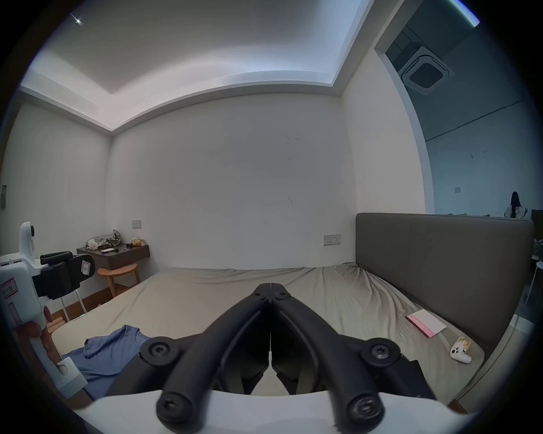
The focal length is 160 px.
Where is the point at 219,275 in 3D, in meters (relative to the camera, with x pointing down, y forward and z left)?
(0.519, 1.332, 0.462)

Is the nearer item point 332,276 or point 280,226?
point 332,276

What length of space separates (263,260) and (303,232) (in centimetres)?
45.1

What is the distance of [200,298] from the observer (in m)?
0.918

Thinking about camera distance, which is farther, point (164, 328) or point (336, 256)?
point (336, 256)

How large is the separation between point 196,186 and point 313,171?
114.3 centimetres

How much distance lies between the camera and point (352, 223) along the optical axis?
1445 mm

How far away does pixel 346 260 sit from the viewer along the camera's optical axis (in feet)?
4.776

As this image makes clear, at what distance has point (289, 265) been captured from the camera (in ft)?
4.813

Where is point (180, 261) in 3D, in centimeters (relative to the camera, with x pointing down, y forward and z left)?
(46.8, 148.8, 96.4)

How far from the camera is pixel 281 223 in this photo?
1461 mm

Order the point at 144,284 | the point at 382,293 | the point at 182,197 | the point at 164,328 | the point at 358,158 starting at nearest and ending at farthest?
the point at 164,328
the point at 382,293
the point at 144,284
the point at 358,158
the point at 182,197

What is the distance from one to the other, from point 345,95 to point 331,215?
1.342m

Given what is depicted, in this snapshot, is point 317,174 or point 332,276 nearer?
point 332,276

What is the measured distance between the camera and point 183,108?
146.1 cm

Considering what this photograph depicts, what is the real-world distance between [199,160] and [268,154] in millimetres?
708

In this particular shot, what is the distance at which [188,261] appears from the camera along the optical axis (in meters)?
1.486

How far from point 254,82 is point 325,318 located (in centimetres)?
207.1

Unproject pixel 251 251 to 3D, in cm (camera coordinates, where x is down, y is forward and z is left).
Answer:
(31.5, 147.1, 19.0)

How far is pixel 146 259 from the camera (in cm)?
149.6

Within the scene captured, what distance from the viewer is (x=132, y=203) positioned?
1.486 m

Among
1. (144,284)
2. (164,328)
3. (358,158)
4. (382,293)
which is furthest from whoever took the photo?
(358,158)

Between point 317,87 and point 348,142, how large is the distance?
69.9cm
